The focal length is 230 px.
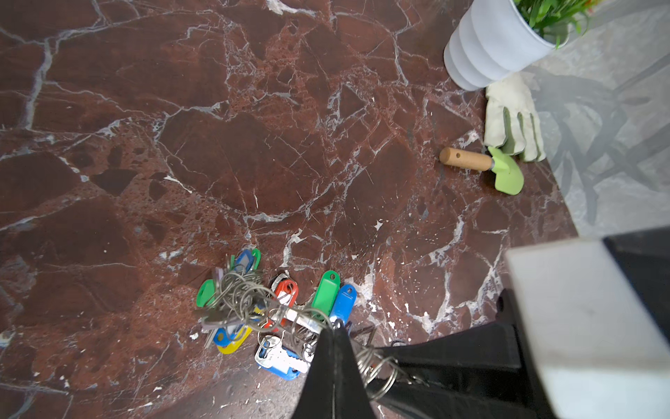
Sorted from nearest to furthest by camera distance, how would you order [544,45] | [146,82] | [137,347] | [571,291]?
[571,291] → [137,347] → [146,82] → [544,45]

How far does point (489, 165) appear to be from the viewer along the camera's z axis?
35.8 cm

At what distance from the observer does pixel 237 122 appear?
259 mm

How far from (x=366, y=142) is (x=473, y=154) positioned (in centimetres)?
16.7

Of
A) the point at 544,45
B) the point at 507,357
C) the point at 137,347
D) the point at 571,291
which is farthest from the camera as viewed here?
the point at 544,45

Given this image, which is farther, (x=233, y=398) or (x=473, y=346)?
(x=233, y=398)

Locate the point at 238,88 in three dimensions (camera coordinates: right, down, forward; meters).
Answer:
(-0.108, -0.126, 0.266)

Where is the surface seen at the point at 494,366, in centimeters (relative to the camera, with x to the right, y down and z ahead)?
(7.3, 6.7, 10.6)

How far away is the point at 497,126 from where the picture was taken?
39.5cm

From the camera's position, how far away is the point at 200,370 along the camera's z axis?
208mm

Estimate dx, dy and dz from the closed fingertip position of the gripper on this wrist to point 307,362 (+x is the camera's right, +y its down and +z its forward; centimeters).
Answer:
(-2.4, 8.8, 13.3)

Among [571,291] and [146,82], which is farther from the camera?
[146,82]

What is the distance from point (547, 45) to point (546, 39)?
13mm

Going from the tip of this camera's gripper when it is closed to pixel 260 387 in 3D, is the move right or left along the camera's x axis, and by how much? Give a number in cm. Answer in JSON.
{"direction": "left", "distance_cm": 6.8}

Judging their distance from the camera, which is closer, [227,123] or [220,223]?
[220,223]

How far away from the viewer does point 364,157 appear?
30.8 cm

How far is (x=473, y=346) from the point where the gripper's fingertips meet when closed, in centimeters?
7.3

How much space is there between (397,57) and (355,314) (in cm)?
35.1

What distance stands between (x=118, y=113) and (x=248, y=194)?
0.444 ft

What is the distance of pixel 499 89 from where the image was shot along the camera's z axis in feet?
1.38

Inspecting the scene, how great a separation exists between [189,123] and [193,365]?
0.21 meters

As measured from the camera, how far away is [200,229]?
0.23m

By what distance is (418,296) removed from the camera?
299 mm

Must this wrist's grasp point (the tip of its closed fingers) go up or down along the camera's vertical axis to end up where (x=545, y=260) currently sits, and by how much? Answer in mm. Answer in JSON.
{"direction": "up", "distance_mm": 38}

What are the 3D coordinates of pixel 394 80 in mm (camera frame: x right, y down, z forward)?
(90, -178, 351)

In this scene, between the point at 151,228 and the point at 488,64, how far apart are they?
465 mm

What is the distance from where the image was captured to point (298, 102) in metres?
0.29
